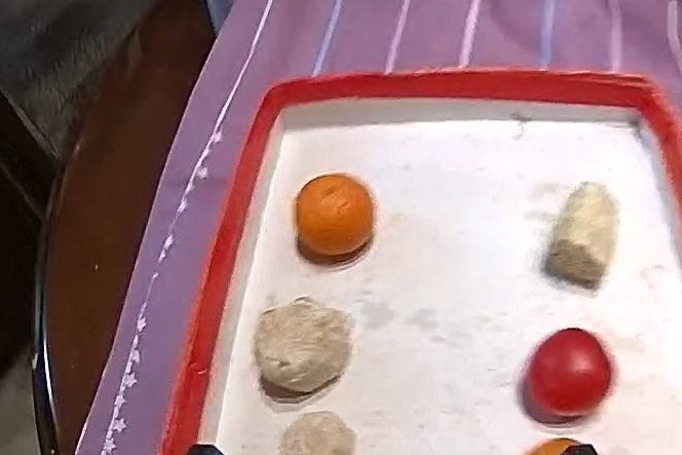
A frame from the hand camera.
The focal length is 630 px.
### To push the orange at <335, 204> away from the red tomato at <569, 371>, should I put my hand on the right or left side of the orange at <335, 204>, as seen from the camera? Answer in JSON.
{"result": "right"}

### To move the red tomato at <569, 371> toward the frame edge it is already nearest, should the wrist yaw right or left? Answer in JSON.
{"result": "left"}

